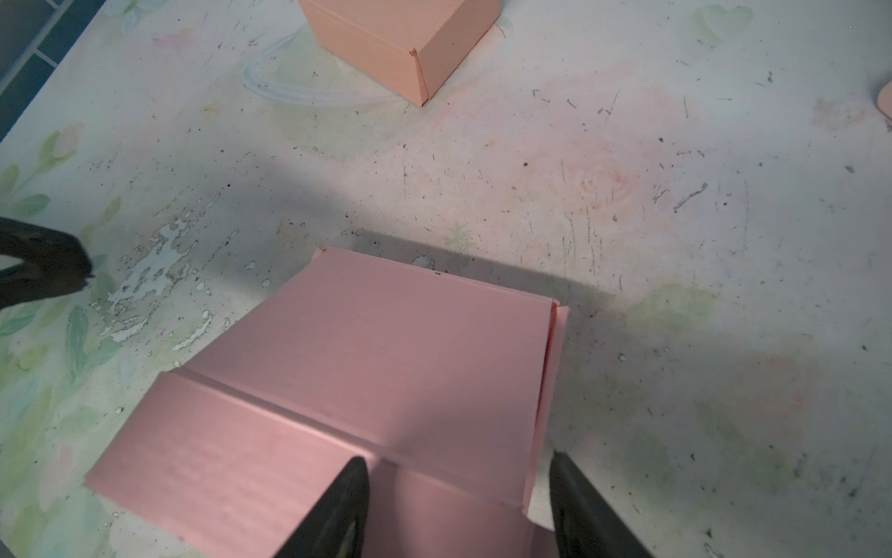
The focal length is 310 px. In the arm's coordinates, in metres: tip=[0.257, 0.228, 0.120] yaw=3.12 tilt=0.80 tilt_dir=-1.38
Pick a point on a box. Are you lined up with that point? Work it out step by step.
Box: pixel (407, 41)
Spot straight below the gripper: (453, 469)
Error right in the image ≈ -0.047 m
Error up in the image ≈ 0.263 m
Image right, in the arm's axes = (cos(yaw), sin(yaw)) = (cos(3.12), sin(3.12)) = (-1.000, 0.022)
Image up, in the arm's axes = (-sin(yaw), cos(yaw)) = (-0.022, -1.000)
Move = error right * image right + error up * image up = -0.047 * (-1.000, 0.022) + 0.263 * (-0.022, -1.000) = (0.041, -0.264) m
Goal = tip + move = (0.257, 0.228) + (0.041, -0.264) = (0.298, -0.036) m
Length of the move = sqrt(0.041^2 + (-0.264)^2) = 0.267 m
Lined up (within 0.02 m)? 0.267 >= 0.02, so no
